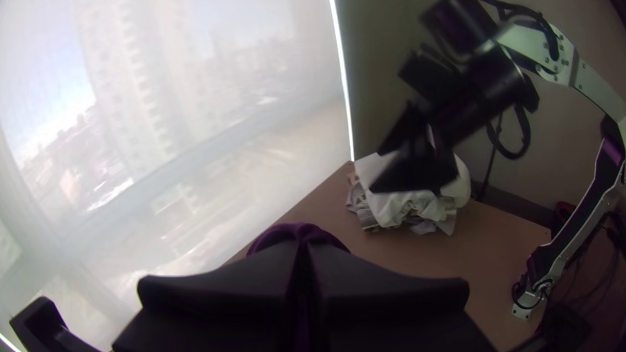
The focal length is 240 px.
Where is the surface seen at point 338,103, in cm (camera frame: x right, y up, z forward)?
(11.8, 33.2, 104.8)

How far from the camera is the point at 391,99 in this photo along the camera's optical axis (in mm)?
1423

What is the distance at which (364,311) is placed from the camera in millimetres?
38

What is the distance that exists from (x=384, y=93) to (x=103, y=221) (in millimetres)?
1483

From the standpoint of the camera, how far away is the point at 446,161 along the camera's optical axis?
20.3 centimetres

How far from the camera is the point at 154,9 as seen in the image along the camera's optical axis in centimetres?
39.6

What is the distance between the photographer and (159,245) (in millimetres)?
624

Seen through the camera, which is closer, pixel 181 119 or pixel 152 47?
pixel 152 47

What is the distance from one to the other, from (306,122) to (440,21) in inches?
31.50

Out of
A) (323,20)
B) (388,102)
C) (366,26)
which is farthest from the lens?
(388,102)

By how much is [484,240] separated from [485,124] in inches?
17.43

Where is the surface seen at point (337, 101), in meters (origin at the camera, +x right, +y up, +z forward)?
(0.111, 0.335, 1.037)

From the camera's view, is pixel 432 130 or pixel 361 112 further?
pixel 361 112

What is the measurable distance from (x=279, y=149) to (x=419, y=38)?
54.17 inches

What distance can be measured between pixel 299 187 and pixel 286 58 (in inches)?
20.96

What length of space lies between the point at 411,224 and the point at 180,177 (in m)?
0.658

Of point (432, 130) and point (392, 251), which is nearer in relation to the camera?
point (432, 130)

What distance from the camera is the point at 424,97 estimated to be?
203 millimetres

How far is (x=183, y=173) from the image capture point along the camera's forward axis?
63.8 cm

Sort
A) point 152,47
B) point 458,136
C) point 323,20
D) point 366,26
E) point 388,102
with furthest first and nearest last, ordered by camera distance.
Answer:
1. point 388,102
2. point 366,26
3. point 323,20
4. point 152,47
5. point 458,136

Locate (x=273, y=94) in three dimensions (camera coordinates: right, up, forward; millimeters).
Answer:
(-135, 287, 791)

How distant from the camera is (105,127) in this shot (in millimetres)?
418

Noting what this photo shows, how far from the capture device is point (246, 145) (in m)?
0.776
